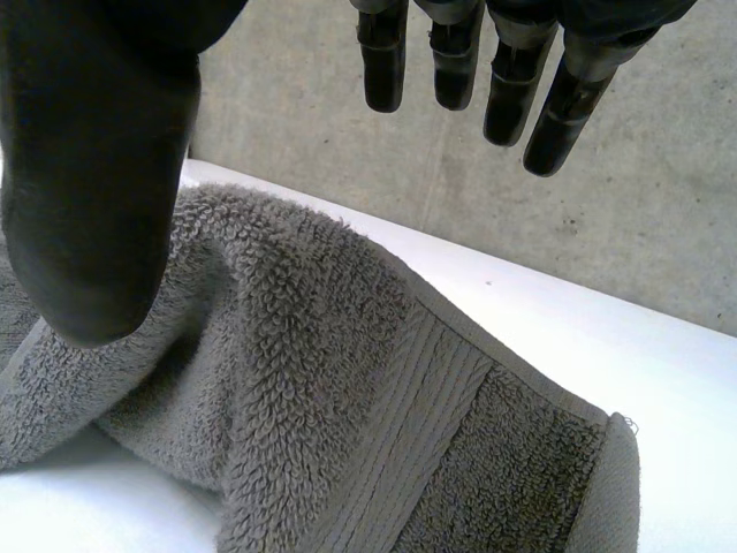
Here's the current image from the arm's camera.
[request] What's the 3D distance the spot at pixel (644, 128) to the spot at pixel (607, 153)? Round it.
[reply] about 0.05 m
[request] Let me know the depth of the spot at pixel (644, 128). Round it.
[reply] about 0.53 m
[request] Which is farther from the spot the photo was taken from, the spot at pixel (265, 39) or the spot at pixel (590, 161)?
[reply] the spot at pixel (265, 39)
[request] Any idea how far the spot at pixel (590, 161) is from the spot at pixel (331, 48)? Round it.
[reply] about 0.45 m
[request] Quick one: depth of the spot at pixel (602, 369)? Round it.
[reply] about 0.41 m
